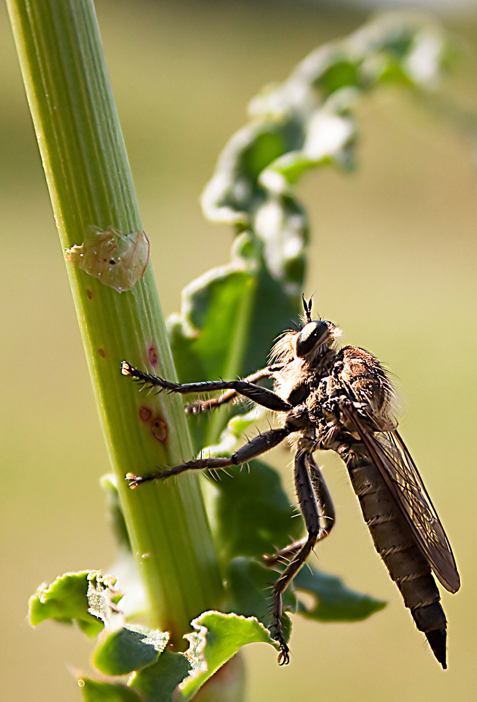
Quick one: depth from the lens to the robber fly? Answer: It's roughly 0.059 m from the lens.
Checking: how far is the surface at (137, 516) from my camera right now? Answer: It's about 0.040 m away.
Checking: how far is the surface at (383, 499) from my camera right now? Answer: It's about 0.058 m away.
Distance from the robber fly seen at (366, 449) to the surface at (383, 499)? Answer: I get 0.003 m.
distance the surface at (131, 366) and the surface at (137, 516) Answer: Roughly 0.006 m in a straight line.
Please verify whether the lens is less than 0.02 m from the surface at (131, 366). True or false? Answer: false
